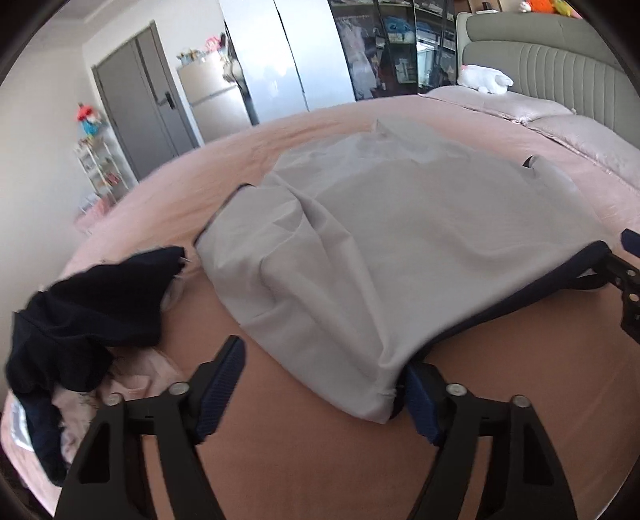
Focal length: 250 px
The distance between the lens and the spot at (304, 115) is 91.2 cm.
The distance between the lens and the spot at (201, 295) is 19.5 cm.
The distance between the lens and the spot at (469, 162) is 20.3 cm.
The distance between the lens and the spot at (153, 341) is 15.2 cm.
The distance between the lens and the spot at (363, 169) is 22.1 cm.
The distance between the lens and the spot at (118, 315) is 13.7 cm.
